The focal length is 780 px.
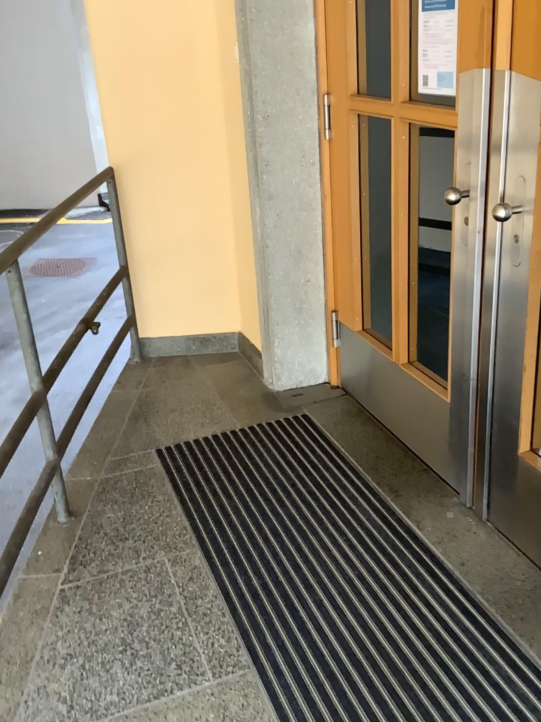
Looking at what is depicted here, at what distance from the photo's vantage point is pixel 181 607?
218cm

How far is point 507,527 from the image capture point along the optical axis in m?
2.31

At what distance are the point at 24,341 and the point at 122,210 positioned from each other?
1.44 metres

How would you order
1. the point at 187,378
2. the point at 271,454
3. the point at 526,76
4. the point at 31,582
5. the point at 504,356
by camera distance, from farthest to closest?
the point at 187,378, the point at 271,454, the point at 31,582, the point at 504,356, the point at 526,76

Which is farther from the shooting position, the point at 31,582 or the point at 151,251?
the point at 151,251

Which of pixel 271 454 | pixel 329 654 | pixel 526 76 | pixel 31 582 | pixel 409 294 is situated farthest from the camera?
pixel 271 454

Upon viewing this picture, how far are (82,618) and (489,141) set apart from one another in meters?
1.68

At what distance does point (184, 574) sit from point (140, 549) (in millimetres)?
205

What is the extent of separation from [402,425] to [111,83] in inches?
76.3

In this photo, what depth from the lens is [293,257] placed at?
10.3 ft

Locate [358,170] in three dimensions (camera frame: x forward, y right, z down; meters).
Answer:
(2.86, 0.33, -0.70)

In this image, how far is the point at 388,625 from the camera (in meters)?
2.06

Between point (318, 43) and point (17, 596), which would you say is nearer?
point (17, 596)

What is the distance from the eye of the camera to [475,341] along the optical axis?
2.25m

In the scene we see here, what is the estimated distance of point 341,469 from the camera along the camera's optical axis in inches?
110

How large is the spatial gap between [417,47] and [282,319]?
1.24 m

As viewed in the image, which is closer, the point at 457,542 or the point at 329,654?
the point at 329,654

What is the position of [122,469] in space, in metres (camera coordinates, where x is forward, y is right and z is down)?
(2.92, -0.55, 0.40)

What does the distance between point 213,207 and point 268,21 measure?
3.12 feet

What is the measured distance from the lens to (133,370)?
12.2 ft

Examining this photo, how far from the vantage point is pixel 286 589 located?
2225 mm

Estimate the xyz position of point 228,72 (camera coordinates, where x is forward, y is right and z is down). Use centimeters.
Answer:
(329, -18, -122)

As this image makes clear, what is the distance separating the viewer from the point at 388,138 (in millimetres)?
2551
